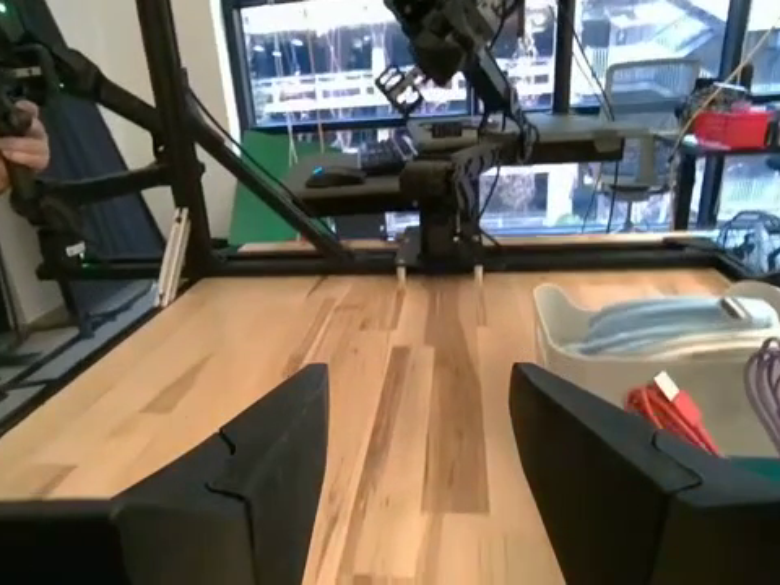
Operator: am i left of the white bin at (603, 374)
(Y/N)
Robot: Y
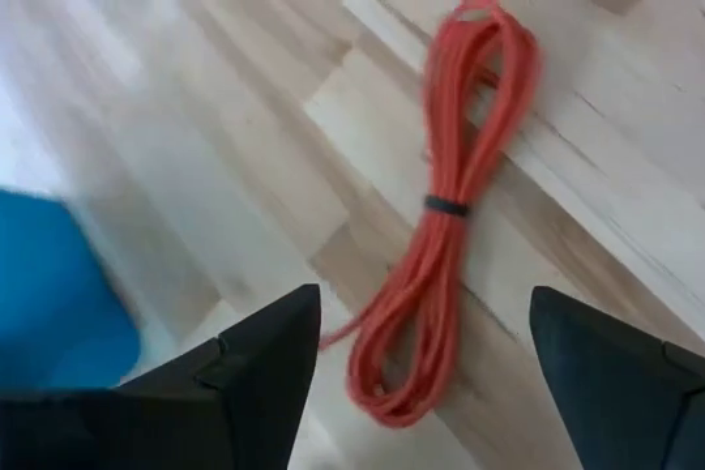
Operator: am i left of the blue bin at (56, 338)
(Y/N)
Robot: N
